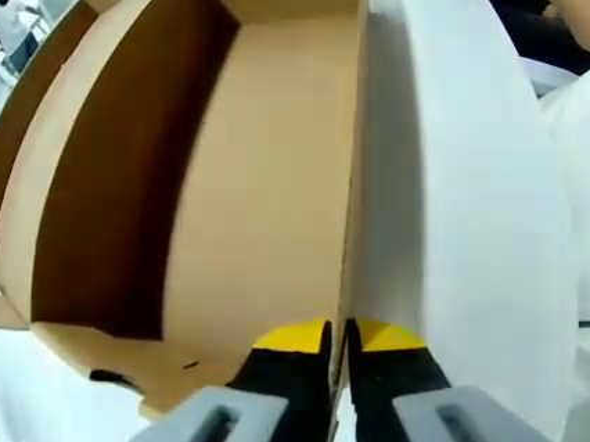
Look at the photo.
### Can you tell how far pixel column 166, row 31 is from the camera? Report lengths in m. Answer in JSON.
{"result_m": 0.180}

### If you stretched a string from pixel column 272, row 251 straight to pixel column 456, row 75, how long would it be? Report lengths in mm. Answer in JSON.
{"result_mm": 184}

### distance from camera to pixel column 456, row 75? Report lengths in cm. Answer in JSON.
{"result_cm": 17.4}

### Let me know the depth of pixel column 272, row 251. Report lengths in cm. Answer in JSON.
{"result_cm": 17.6}

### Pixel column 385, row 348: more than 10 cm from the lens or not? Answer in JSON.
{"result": false}

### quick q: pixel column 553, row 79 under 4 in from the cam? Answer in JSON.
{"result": false}

